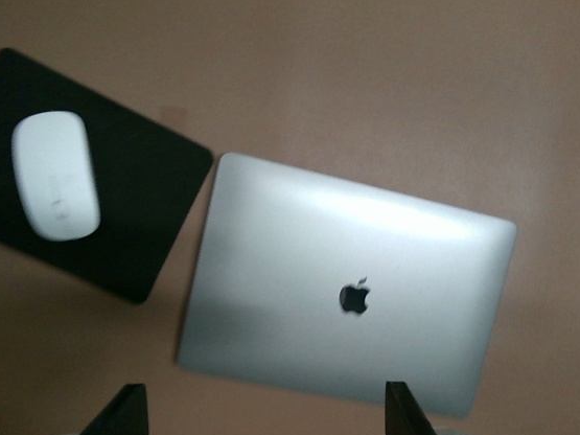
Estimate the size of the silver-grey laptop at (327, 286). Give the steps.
Actual size ≈ 30.4 cm
Opposite edges: (198, 258), (492, 324)
Apparent size = √((492 - 198)² + (324 - 258)²) = 301 px
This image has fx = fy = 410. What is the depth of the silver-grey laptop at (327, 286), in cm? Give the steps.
Depth = focal length · actual size / apparent size = 410 · 30.4 / 301 = 41.4 cm
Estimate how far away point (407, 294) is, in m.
0.403
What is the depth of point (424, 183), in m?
0.401
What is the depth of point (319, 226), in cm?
38.7
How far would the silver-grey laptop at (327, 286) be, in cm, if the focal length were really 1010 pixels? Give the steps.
Depth = focal length · actual size / apparent size = 1010 · 30.4 / 301 = 102.0 cm
